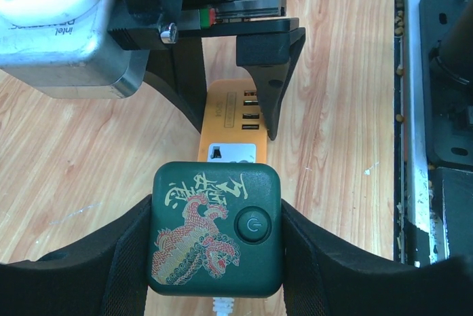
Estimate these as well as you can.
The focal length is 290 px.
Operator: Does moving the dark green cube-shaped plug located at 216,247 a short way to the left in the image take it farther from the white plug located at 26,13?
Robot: no
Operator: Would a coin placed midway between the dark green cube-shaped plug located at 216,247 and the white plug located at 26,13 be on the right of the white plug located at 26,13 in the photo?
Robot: yes
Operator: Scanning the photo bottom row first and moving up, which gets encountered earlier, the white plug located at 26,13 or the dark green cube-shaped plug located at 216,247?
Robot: the dark green cube-shaped plug
